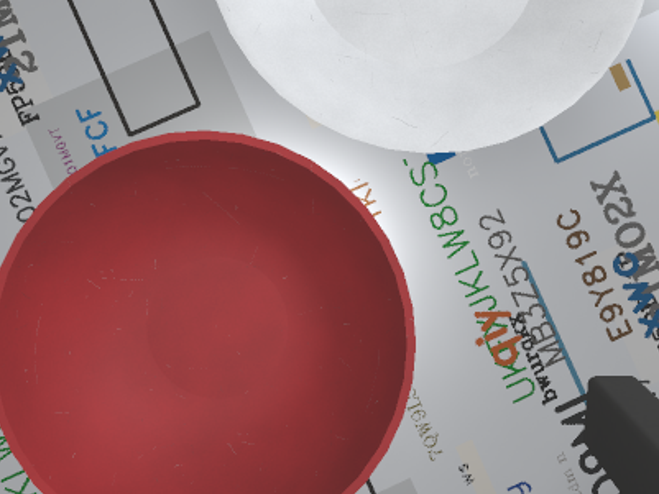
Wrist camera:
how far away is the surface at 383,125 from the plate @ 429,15 Roughly 5.4cm
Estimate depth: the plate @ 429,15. Roughly 26.6cm
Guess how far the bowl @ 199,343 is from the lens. Roughly 26.0cm
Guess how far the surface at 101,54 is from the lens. Roughly 26.2cm
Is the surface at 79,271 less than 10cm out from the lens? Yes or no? No
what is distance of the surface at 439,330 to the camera Roughly 27.0cm
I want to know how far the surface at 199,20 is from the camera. Roughly 26.5cm
